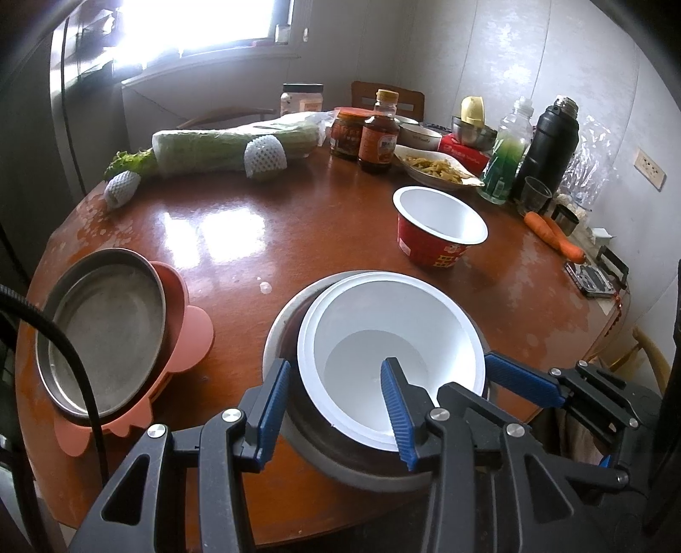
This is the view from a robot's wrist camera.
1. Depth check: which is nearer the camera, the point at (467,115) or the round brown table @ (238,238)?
the round brown table @ (238,238)
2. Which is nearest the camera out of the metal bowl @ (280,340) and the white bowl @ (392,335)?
the metal bowl
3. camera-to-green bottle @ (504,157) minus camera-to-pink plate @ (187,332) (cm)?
21.5 cm
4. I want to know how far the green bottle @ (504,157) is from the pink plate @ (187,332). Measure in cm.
53.2 cm
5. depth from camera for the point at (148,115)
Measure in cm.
78.4 cm
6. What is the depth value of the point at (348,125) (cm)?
39.9 cm
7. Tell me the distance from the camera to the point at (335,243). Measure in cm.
27.8 cm
